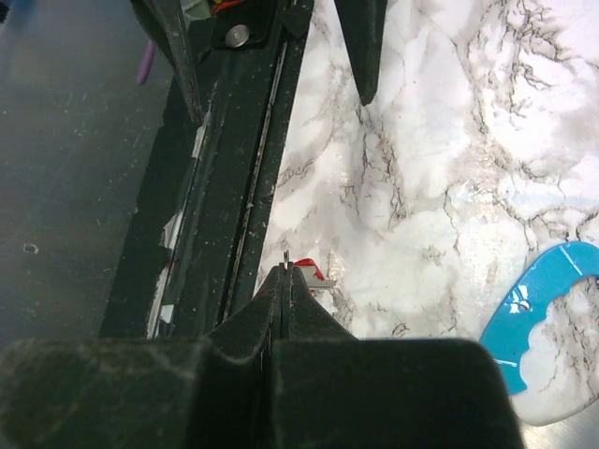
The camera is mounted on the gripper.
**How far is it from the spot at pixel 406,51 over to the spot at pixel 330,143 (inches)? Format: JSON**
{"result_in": 4.4}

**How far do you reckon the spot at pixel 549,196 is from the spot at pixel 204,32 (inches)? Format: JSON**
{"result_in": 15.6}

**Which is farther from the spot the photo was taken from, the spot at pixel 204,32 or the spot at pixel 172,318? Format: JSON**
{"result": "spot at pixel 204,32"}

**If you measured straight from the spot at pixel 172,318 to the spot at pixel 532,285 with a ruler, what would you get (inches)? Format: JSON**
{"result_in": 11.4}

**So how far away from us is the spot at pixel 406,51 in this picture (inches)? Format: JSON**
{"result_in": 13.3}

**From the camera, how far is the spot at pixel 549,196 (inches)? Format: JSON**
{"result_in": 10.4}

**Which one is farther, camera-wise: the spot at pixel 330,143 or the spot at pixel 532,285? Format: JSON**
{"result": "spot at pixel 330,143"}

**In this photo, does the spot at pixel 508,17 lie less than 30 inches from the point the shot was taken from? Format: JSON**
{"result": true}

